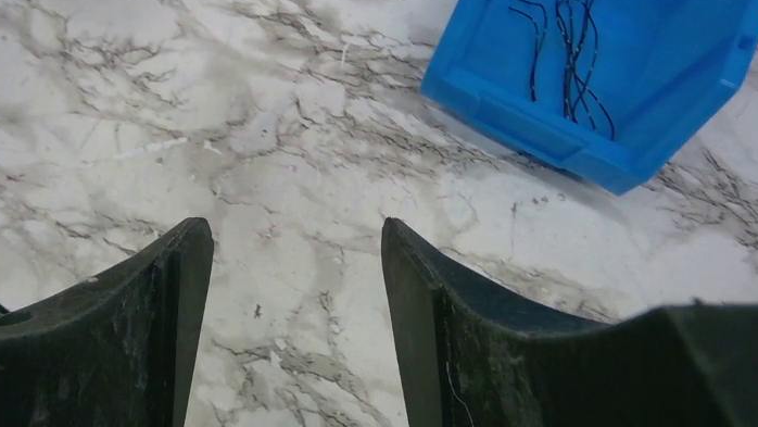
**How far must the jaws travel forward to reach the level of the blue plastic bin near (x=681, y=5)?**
Looks like 255 mm.

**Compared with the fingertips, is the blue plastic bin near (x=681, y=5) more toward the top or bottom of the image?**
The blue plastic bin near (x=681, y=5) is nearer the top of the image than the fingertips.

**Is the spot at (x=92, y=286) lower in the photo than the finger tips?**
Yes.

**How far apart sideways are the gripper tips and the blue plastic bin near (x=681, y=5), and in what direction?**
300 mm right.

